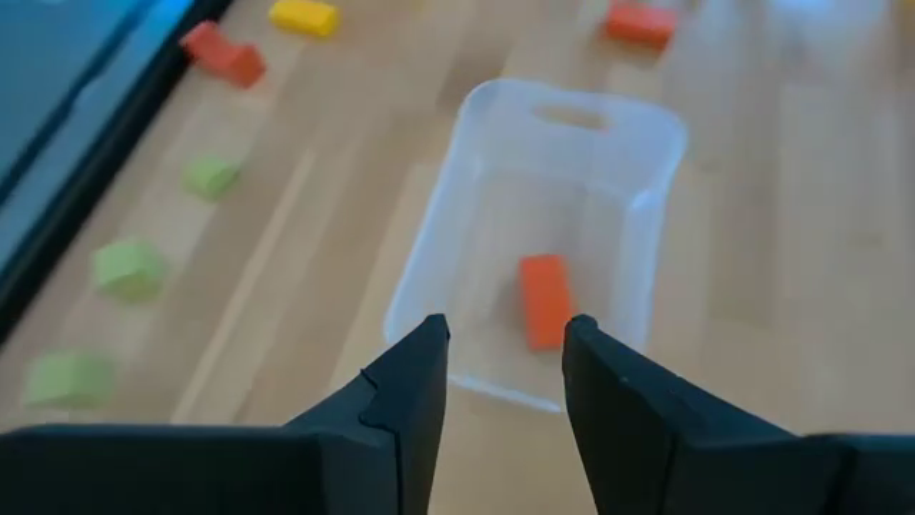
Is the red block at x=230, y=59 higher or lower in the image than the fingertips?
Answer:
higher
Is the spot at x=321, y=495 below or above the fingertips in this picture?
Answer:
below
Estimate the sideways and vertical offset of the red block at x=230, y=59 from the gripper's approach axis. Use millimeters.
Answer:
left: 216 mm, up: 84 mm
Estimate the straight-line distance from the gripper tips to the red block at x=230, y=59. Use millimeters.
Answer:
417 mm
